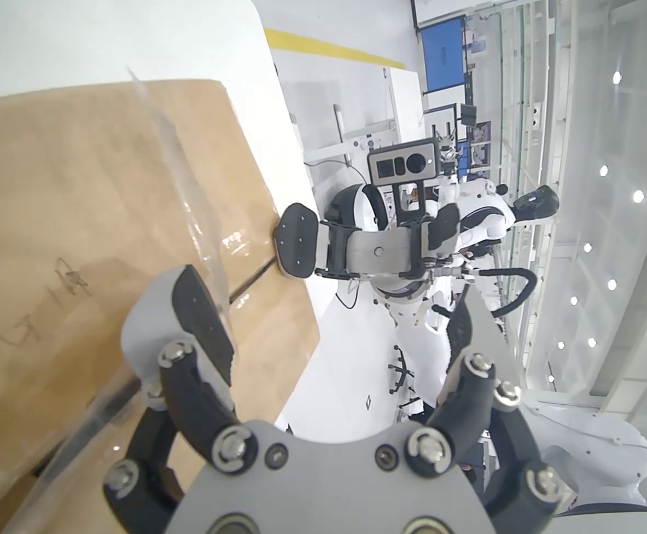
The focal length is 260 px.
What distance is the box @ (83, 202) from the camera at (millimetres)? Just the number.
105
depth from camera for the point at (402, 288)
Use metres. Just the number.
0.273
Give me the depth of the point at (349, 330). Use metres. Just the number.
2.418
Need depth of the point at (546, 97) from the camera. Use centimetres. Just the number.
466.6
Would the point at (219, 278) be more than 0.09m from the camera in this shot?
yep
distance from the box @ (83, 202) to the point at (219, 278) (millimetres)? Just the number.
74
